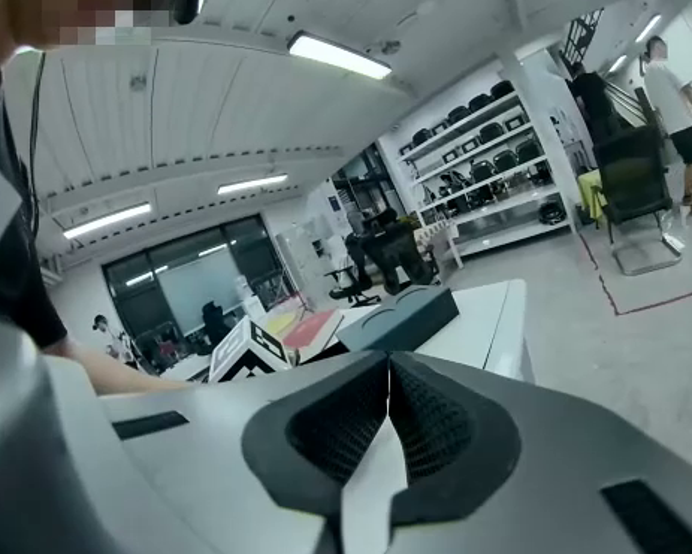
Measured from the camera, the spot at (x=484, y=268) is 2.5m away.
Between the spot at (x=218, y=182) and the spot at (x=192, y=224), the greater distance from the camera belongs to the spot at (x=192, y=224).
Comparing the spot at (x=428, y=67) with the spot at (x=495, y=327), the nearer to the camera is the spot at (x=495, y=327).
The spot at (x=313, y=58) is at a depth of 1.4m.
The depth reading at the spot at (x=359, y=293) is 3.2m.
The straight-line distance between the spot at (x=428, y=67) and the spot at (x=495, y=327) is 3.7m.
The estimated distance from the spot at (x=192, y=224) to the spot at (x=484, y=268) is 5.5m.
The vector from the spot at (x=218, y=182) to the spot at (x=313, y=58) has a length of 3.1m.
